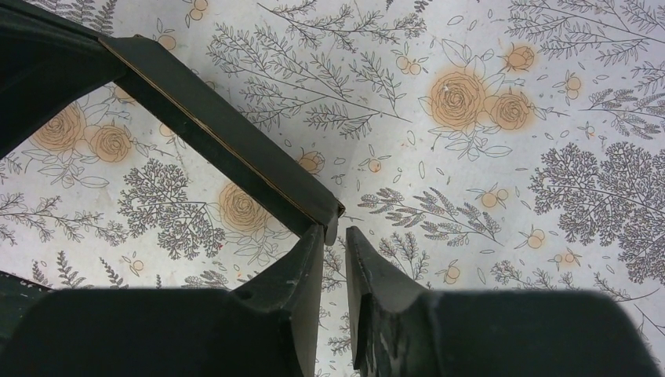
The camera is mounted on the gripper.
[request] How far from the camera would you say point (274, 128) is, in inches? Number only.
[reply] 9.6
[request] Roughly how far is point (354, 158) from point (259, 30) in the actual scene, in inches? Number only.
[reply] 4.5
[request] Depth estimate for point (574, 208), please. [inches] Number only.
[reply] 10.0
[request] Report the depth value at point (354, 158). [inches] Number only.
[reply] 9.7
